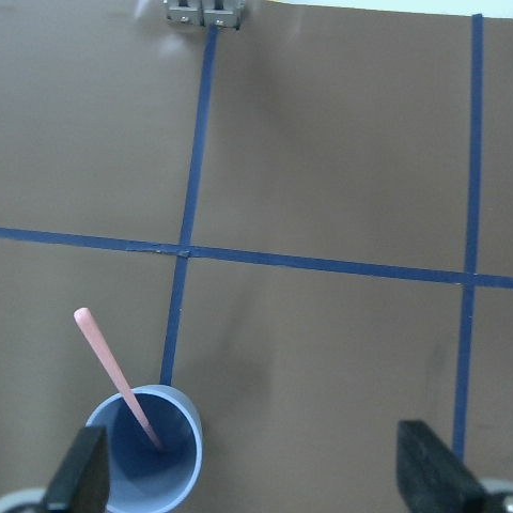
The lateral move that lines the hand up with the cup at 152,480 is 5.7 cm to the left.
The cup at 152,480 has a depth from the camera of 36.2 cm.
